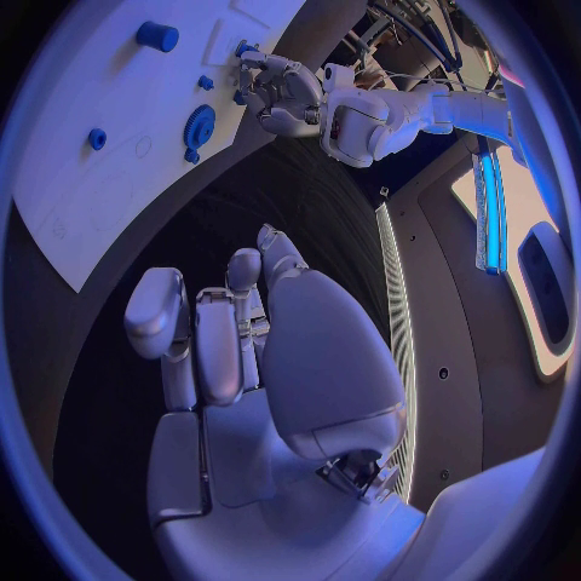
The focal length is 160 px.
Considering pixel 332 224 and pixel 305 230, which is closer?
pixel 305 230

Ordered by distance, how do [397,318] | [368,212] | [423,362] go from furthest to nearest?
[368,212]
[397,318]
[423,362]

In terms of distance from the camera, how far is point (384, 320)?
4.645 ft

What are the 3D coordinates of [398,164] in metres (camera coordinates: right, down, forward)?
(1.988, -1.782, 2.148)

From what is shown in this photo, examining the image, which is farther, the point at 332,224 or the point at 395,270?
the point at 395,270

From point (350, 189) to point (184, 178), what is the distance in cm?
236.3

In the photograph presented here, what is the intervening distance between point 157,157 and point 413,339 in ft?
5.838

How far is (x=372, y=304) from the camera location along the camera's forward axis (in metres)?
1.333

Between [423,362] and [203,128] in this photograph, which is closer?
[203,128]

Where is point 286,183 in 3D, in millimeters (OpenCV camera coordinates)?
(3, -636, 1118)

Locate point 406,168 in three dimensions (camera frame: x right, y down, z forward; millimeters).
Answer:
(2139, -1732, 2139)

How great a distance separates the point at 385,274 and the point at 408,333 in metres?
0.760

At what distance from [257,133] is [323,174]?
1462 mm

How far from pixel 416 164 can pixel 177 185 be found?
3.484 meters

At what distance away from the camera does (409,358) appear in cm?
113.7

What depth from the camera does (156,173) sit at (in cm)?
16.9

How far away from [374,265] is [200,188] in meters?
1.782

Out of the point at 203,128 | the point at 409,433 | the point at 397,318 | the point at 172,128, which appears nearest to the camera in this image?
the point at 172,128

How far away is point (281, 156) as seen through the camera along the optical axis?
121.9 cm

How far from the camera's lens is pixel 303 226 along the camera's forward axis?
1056mm

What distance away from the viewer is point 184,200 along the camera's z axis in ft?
1.055

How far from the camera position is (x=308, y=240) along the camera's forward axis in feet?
3.400

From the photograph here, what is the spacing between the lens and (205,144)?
0.787ft
